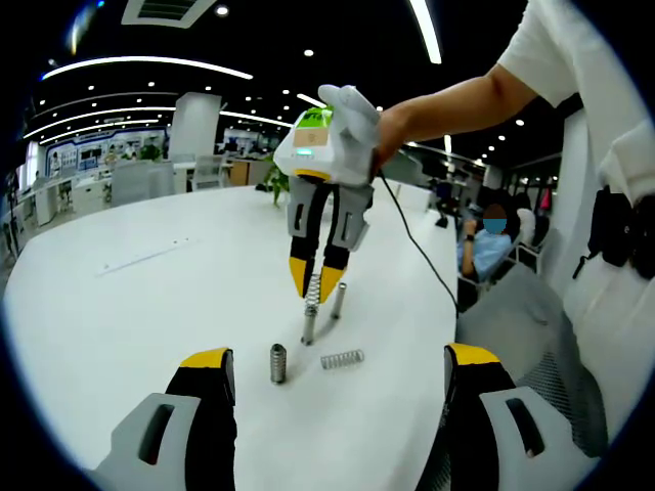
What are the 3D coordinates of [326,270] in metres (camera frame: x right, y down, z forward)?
(-0.010, 0.022, 0.222)

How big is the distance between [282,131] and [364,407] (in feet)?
22.422

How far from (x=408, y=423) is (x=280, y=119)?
6925mm

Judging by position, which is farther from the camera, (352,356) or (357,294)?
(357,294)

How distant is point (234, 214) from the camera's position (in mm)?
702

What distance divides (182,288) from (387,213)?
101.9 centimetres

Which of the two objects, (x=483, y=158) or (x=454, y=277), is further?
(x=483, y=158)

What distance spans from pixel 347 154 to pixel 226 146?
21.306 ft

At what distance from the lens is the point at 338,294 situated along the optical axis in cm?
30.9

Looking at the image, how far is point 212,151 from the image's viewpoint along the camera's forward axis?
472.5 centimetres

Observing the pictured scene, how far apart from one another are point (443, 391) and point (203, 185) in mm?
3270

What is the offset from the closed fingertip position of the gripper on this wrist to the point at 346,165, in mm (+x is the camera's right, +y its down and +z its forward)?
(4, -119, 33)

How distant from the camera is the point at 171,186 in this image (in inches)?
41.67

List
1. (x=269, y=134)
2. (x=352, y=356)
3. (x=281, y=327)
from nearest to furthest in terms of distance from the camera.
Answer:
(x=352, y=356) → (x=281, y=327) → (x=269, y=134)

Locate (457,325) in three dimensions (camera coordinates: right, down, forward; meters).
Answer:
(0.236, 0.149, 0.356)

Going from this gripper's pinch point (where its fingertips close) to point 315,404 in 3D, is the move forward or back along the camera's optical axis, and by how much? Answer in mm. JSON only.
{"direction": "forward", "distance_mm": 70}

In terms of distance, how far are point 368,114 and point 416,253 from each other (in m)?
0.584

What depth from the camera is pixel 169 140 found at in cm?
362.4

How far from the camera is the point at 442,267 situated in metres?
0.585

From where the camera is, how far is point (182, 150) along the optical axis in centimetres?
397.1

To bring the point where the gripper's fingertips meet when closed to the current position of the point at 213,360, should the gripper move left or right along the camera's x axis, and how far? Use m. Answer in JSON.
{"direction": "left", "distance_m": 0.060}

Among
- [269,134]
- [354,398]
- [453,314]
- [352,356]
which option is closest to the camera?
[354,398]

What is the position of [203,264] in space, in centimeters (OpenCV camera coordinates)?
(-27.0, 3.1, 38.1)

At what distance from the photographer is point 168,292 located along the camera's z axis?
0.922 feet

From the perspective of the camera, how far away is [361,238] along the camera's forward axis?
0.700 ft

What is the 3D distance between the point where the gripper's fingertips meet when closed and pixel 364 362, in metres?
0.166
